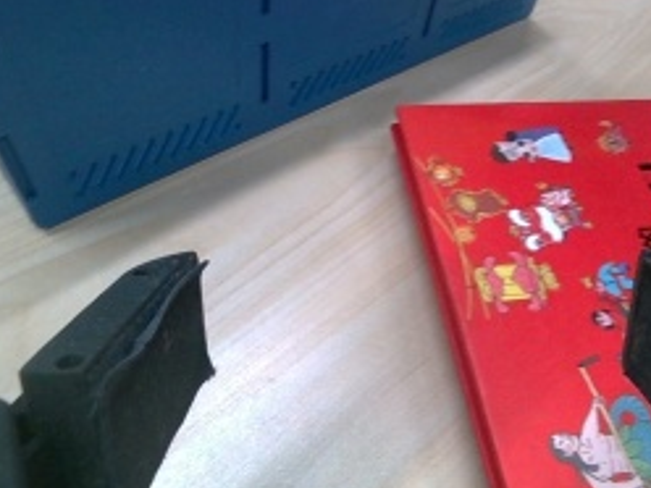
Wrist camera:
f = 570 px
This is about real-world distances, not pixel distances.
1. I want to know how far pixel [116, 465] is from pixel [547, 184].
16.6 centimetres
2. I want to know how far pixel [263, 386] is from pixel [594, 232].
11.6 centimetres
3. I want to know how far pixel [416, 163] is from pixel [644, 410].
10.2 centimetres
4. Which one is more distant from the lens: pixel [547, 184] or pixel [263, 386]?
pixel [547, 184]
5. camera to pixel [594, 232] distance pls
18.2 centimetres
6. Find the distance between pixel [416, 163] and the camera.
19.4 centimetres
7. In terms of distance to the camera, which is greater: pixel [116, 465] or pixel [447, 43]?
pixel [447, 43]
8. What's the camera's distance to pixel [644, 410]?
14.9 centimetres
